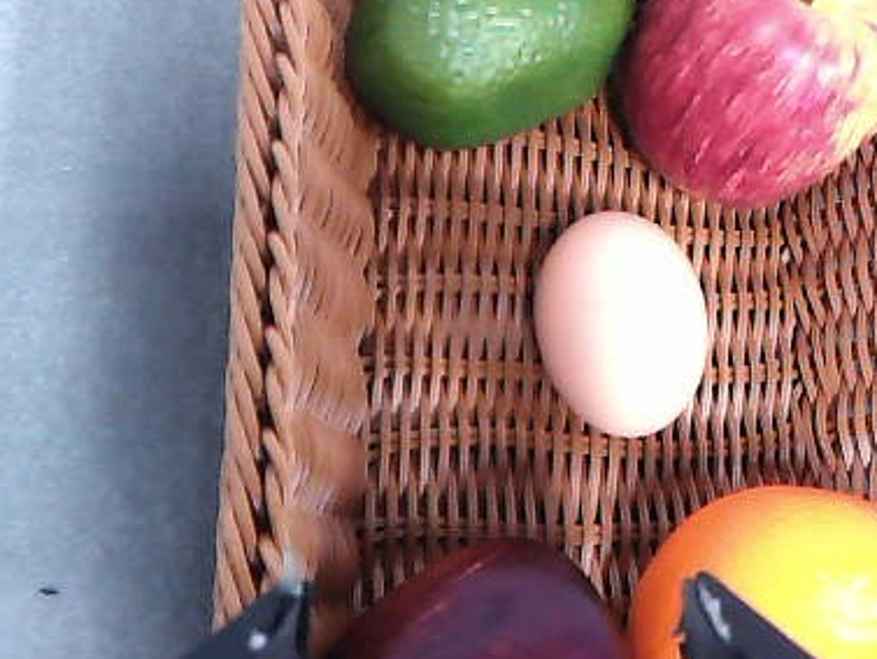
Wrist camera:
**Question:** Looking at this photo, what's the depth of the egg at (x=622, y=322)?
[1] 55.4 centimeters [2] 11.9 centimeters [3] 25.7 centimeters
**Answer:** 3

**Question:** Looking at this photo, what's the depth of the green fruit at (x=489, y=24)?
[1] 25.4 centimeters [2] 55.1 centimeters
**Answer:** 1

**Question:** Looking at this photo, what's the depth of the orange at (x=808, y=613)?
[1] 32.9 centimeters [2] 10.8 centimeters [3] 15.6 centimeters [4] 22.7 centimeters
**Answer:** 4

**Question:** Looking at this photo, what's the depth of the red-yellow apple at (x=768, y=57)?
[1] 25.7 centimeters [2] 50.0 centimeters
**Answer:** 1

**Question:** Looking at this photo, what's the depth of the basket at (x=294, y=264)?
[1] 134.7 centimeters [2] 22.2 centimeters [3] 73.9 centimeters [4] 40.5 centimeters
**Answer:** 2

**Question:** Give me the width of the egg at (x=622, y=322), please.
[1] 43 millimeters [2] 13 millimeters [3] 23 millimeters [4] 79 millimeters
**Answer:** 1

